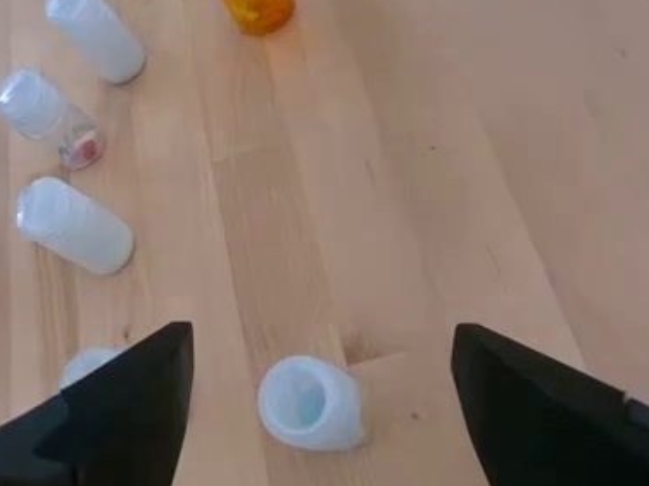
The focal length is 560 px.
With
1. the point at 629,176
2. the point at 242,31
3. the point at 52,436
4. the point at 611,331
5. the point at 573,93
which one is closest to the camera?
the point at 52,436

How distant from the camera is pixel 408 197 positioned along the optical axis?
0.280 m

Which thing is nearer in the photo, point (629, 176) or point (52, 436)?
point (52, 436)

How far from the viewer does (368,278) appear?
271 mm

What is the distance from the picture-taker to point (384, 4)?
12.87 inches

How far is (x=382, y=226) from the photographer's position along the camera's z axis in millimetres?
278

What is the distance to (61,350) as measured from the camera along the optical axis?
0.980 ft

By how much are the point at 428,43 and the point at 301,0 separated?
8.8 cm

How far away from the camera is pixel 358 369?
0.841ft

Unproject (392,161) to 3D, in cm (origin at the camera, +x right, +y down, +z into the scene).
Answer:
(3.4, -4.2, 28.9)

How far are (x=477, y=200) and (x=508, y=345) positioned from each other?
0.596 ft

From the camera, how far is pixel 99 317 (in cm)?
30.0

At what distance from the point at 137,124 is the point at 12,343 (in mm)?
150

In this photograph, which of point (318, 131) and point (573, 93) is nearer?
point (573, 93)

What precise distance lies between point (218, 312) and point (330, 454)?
8.9cm

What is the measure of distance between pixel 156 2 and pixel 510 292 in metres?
0.299

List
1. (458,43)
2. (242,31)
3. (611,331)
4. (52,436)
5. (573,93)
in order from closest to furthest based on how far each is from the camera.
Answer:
(52,436)
(611,331)
(573,93)
(458,43)
(242,31)

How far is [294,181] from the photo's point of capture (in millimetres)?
299

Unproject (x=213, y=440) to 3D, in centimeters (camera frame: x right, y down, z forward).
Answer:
(-5.3, 9.4, 26.1)

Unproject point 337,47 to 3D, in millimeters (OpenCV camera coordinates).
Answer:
(7, -112, 324)

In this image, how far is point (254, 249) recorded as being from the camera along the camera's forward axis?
0.955 feet

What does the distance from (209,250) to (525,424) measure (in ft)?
0.763

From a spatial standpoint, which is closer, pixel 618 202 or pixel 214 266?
pixel 618 202
